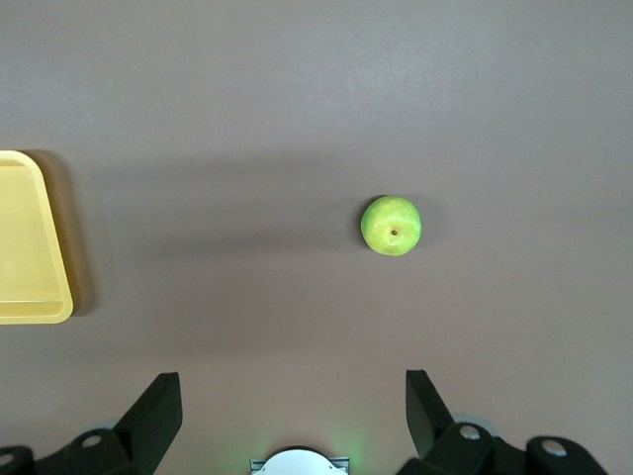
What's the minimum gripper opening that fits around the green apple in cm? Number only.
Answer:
8.0
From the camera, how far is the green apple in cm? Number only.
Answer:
50.2
